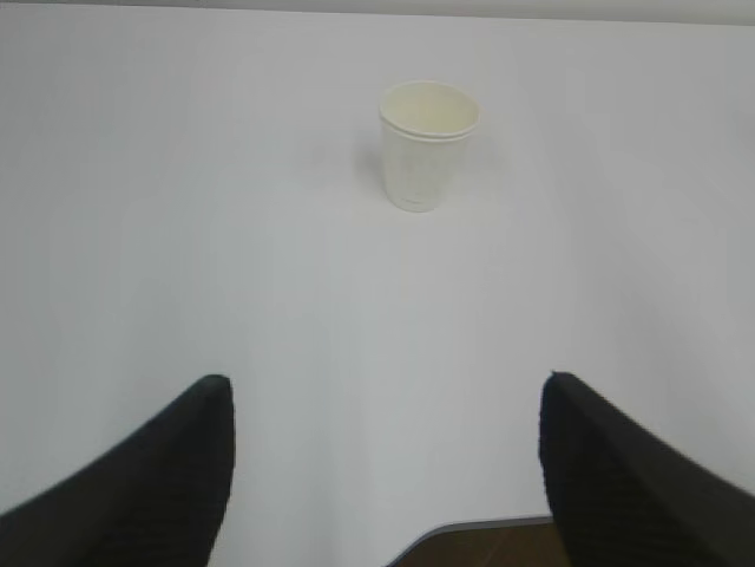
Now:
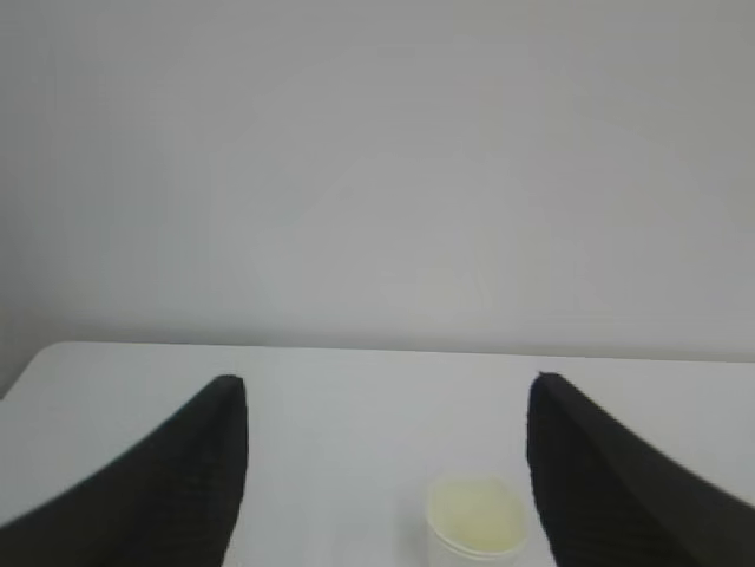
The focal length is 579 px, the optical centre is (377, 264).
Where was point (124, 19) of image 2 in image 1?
out of view
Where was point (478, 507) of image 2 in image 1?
[432, 115]
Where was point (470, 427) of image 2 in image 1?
[429, 76]
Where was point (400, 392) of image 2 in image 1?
[358, 48]
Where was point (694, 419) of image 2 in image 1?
[651, 67]
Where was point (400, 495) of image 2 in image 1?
[358, 129]
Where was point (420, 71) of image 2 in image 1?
out of view
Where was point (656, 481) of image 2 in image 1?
on the gripper
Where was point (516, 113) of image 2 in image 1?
out of view
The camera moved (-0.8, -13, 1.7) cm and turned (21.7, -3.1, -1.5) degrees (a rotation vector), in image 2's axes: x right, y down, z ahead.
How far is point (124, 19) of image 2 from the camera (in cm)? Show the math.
Same point in image 1: out of view, so can't triangulate
Depth by eye ≈ 53.5 cm
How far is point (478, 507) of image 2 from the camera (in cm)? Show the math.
Same point in image 1: (432, 115)
Lens distortion: small
Corrected for the turn = (432, 115) rotated by (-21.7, 3.1, 1.5) degrees = (463, 340)
Disparity in y = 340 − 507 = -167 px
Pixels from centre = 340 − 264 = 76 px
Depth = (focal length × move down − pixels from centre × move ahead) / disparity = (579 × (-13) − 76 × 1.7) / (-167) = (-7527 − 129.2) / (-167) = -7656.2 / (-167) = 45.8 cm
